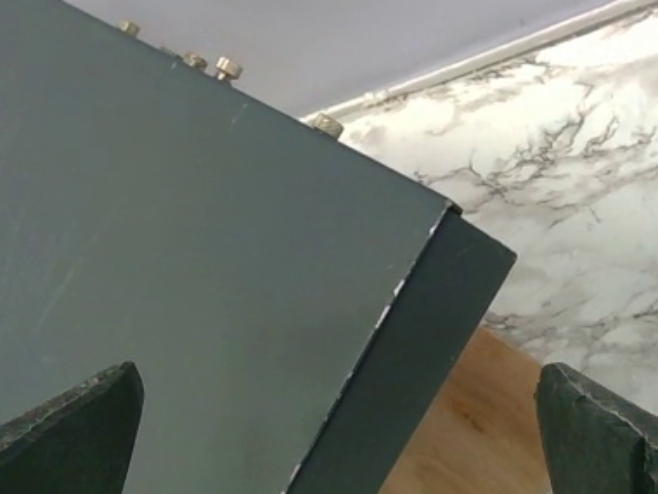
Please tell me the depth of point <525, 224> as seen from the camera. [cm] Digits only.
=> 50.6
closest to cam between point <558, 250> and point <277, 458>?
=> point <277, 458>
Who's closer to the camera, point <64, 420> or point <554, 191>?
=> point <64, 420>
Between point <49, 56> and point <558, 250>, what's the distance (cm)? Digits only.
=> 34.5
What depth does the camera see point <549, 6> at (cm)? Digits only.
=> 54.4
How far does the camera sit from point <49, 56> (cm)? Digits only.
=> 32.9
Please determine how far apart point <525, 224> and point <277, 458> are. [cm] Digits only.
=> 37.7
